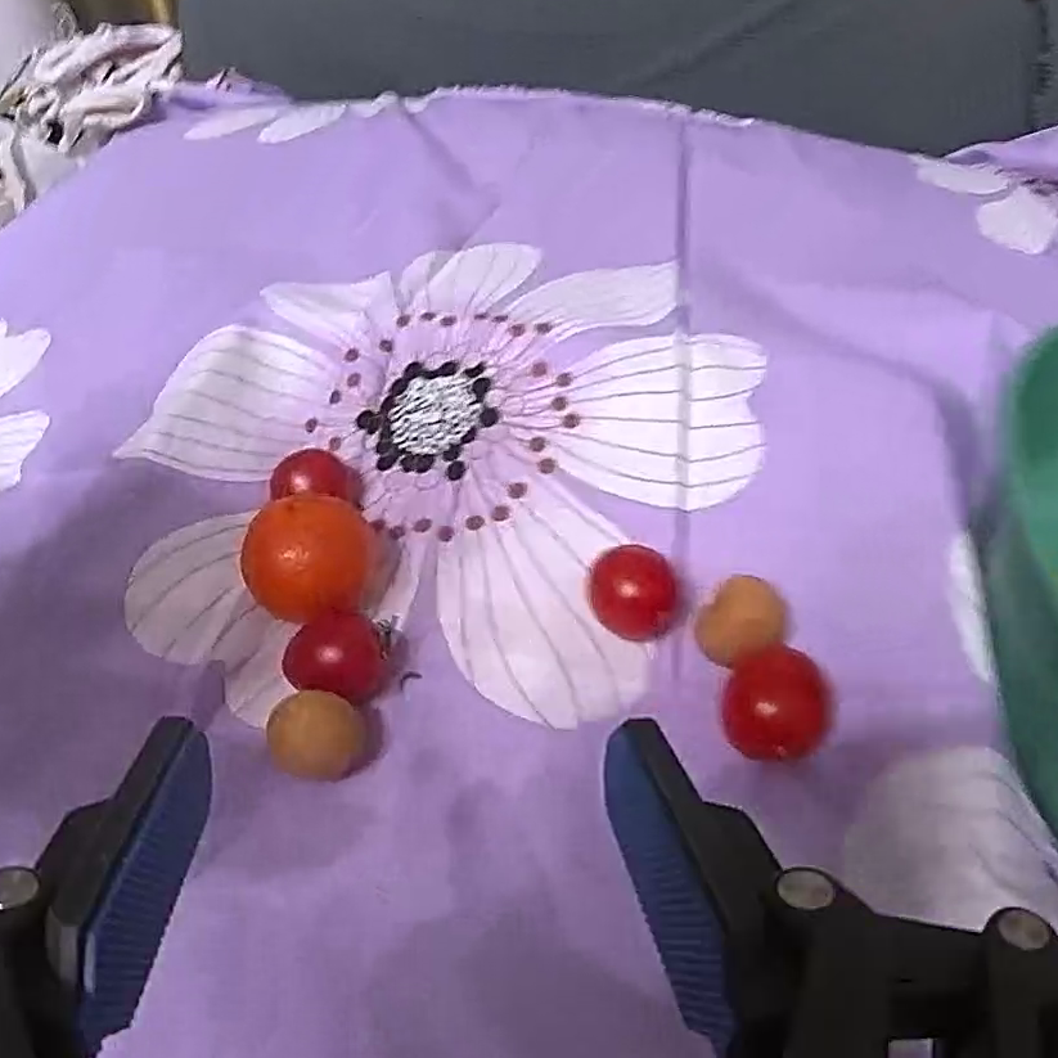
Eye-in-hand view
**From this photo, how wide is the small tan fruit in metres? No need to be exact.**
0.03 meters

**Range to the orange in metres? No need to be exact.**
0.23 meters

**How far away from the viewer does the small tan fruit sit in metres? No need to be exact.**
0.20 meters

